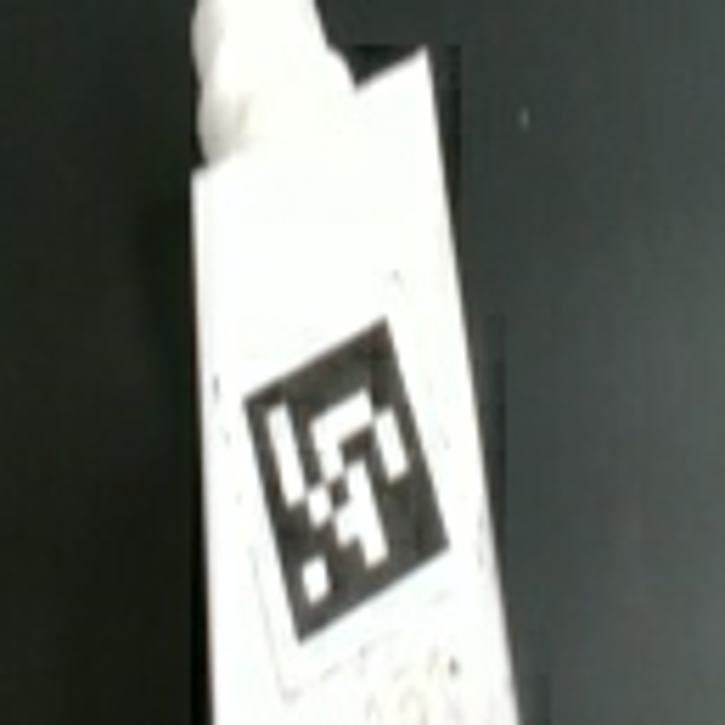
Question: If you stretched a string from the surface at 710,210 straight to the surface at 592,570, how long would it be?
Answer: 4.9 centimetres

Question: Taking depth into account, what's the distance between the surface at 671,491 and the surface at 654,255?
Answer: 2.7 centimetres

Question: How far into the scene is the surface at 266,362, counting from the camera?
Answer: 11.0 centimetres

